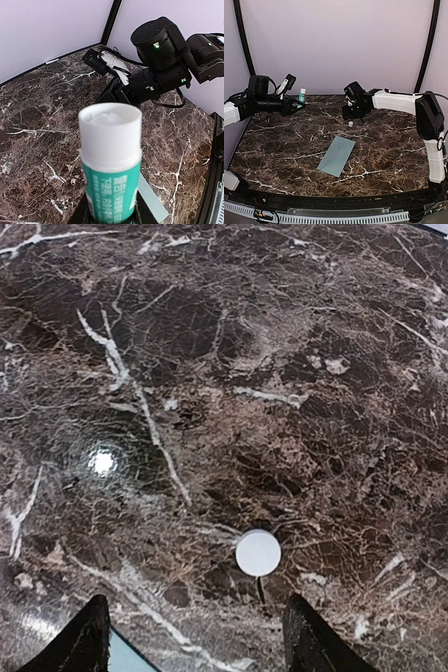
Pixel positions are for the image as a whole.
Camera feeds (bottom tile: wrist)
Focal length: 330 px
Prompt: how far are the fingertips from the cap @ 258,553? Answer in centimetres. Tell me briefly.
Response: approx 7.6 cm

